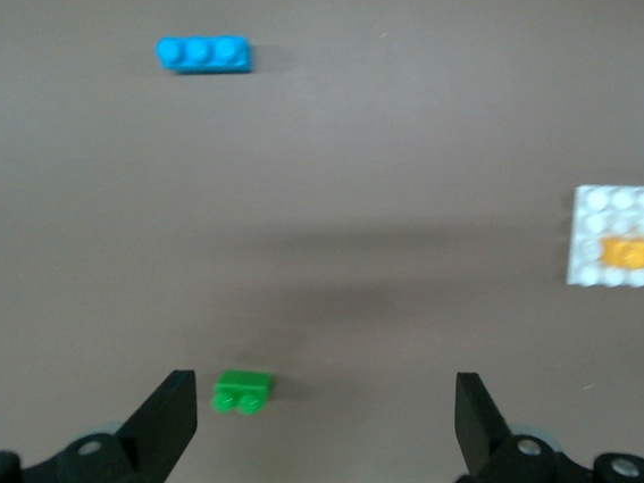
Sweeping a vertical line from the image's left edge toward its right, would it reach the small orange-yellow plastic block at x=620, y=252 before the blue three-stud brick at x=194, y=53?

no

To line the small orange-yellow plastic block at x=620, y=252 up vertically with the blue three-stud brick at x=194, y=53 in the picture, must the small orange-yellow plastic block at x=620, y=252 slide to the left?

yes

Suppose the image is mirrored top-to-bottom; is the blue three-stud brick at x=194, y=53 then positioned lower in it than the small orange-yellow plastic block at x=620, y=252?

yes

